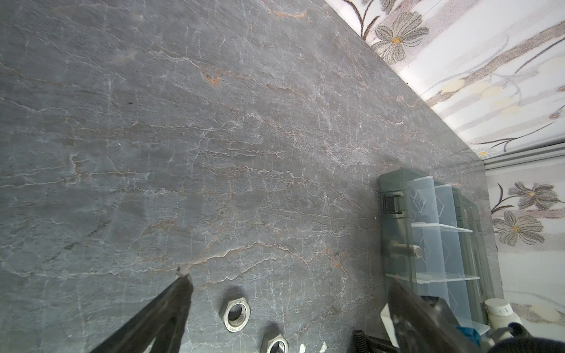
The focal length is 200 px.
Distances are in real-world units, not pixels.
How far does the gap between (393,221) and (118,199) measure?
0.32 m

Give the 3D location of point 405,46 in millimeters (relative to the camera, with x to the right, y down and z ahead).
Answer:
(261, -267, 438)

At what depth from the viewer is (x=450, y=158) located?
1.676 feet

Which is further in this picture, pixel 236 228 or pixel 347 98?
pixel 347 98

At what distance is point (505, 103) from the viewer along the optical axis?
0.51 metres

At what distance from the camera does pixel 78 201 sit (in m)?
0.14

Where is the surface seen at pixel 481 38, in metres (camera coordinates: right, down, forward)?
(0.396, -0.260, 0.401)

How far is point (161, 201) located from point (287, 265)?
139 mm

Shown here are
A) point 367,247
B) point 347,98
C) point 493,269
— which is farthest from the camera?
point 493,269

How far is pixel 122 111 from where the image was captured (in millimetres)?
167

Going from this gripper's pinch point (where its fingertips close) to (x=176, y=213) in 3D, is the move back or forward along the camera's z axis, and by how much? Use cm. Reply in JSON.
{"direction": "forward", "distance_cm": 7.8}

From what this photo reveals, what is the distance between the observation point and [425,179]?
0.32m

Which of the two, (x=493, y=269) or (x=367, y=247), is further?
(x=493, y=269)

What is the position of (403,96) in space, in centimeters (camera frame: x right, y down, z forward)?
(26.0, -16.3, 44.1)

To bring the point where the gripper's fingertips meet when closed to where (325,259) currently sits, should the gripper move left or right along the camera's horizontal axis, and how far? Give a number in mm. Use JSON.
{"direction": "right", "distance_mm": 47}

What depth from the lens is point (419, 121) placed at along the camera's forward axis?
45.9 centimetres

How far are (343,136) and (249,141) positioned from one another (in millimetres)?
157

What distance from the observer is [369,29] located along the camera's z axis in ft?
1.39

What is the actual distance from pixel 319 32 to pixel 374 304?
1.311 feet

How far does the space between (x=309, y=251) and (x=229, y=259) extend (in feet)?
0.31

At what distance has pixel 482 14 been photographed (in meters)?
0.37

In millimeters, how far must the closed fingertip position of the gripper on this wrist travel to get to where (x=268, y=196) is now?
131

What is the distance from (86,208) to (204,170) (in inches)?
3.40

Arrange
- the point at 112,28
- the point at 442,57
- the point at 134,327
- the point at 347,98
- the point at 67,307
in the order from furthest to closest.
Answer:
the point at 442,57
the point at 347,98
the point at 112,28
the point at 67,307
the point at 134,327

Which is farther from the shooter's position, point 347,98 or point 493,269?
point 493,269

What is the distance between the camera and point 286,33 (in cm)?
28.7

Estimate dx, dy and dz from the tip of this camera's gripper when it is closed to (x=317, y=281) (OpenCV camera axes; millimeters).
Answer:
(35, 67, 138)
